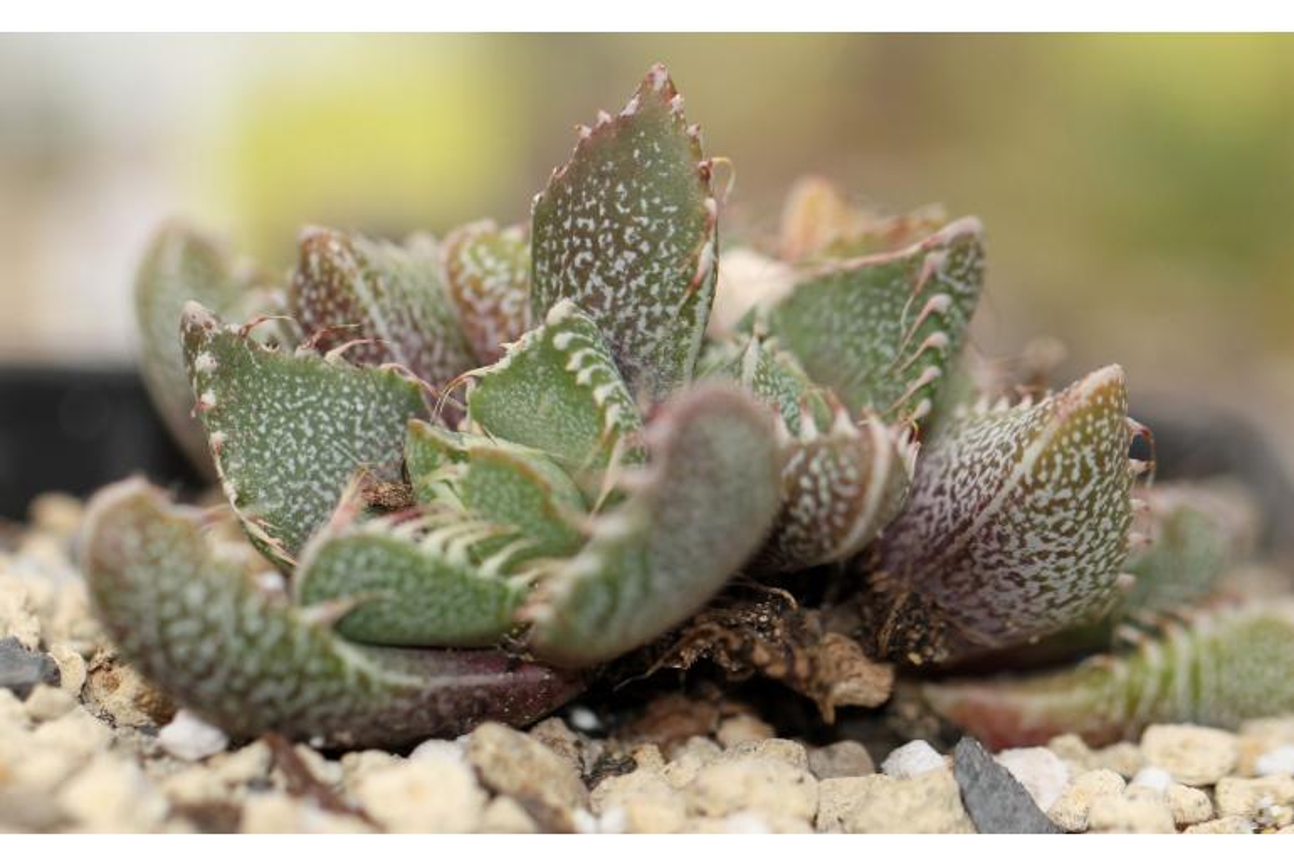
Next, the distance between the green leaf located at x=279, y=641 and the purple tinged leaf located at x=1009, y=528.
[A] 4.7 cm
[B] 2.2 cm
[A]
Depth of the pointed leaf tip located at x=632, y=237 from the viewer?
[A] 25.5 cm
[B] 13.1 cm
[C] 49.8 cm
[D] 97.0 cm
[B]
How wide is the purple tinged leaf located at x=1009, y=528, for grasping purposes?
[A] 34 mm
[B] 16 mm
[B]
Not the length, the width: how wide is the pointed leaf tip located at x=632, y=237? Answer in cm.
1.2 cm
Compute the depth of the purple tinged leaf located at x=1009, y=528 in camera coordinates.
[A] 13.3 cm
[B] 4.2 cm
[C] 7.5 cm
[A]
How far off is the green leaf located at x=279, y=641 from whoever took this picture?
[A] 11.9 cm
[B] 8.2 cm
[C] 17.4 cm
[A]
